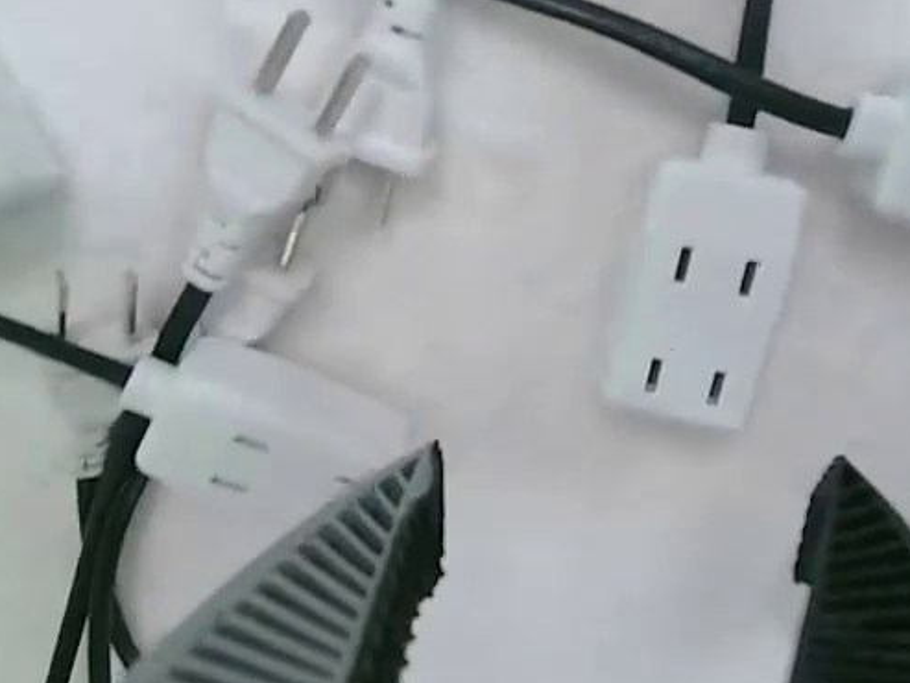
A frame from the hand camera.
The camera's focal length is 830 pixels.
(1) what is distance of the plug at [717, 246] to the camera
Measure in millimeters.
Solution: 166
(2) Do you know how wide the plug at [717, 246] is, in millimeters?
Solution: 31
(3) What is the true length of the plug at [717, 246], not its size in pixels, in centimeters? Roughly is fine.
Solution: 6
